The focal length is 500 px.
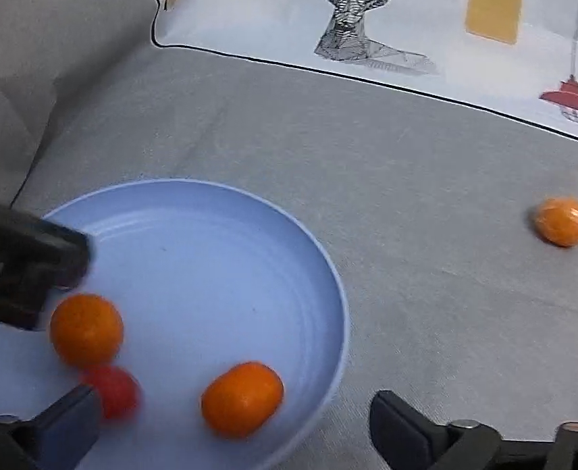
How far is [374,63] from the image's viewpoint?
48.0 centimetres

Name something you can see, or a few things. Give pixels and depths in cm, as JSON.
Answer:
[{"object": "blue plate", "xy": [308, 256], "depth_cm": 27.4}]

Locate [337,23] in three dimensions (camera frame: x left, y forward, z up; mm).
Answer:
(-56, 517, 231)

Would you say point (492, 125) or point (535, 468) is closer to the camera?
point (535, 468)

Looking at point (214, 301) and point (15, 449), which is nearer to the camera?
point (15, 449)

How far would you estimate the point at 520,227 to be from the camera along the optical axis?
1.082ft

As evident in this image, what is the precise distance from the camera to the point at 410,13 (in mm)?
503

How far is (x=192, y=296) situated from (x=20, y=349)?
0.324 ft

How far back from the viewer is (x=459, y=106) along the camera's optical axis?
1.429ft

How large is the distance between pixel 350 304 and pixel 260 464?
0.375 feet

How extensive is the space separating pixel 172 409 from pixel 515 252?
23.6 cm

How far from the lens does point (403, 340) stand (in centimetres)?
26.3

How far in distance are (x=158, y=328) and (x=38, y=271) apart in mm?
151

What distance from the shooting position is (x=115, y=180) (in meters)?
0.344

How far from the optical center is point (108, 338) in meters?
0.227

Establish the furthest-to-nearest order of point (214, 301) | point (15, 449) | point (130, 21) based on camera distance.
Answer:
1. point (130, 21)
2. point (214, 301)
3. point (15, 449)

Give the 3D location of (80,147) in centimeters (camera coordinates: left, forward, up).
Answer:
(16.3, 37.1, 7.2)

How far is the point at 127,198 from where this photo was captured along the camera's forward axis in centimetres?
30.2
